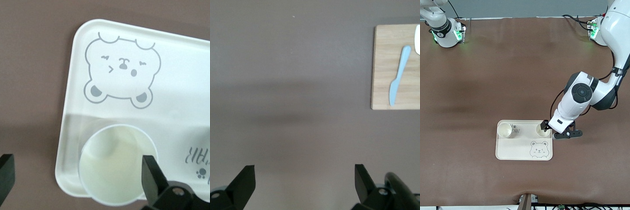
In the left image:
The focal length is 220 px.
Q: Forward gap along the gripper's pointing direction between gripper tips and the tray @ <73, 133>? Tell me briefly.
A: 0.105 m along the approach axis.
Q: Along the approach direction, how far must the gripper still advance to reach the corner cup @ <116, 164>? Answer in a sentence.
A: I'd say 0.108 m.
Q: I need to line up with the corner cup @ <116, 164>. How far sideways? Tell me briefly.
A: About 0.042 m right.
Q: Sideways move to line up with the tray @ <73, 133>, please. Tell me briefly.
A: 0.013 m left or so.
